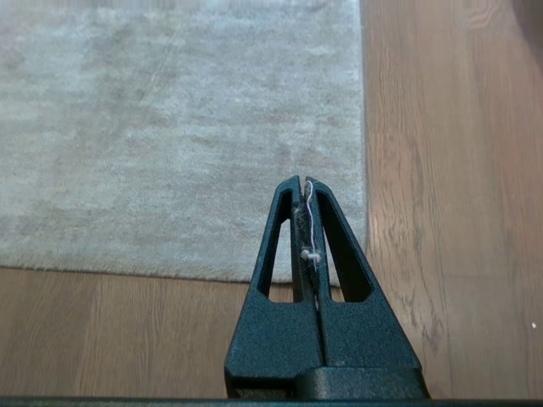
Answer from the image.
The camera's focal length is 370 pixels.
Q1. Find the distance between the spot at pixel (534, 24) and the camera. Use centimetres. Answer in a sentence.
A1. By my estimate, the spot at pixel (534, 24) is 94.8cm from the camera.

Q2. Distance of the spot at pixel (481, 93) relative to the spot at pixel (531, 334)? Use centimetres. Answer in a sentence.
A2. The real-world distance between the spot at pixel (531, 334) and the spot at pixel (481, 93) is approximately 53.2cm.

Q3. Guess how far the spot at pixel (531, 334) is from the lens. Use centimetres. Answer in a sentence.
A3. The spot at pixel (531, 334) is at a depth of 66.2cm.

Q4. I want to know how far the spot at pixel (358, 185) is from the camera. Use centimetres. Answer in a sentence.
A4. From the viewpoint of this photo, the spot at pixel (358, 185) is 75.2cm away.

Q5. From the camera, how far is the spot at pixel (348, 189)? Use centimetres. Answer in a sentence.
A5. From the viewpoint of this photo, the spot at pixel (348, 189) is 74.7cm away.

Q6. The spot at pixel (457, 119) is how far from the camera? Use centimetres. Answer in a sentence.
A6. The scene depth at the spot at pixel (457, 119) is 82.8cm.

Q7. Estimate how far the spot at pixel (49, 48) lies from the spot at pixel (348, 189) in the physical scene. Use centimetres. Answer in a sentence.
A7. The 3D distance between the spot at pixel (348, 189) and the spot at pixel (49, 48) comes to 75.7cm.

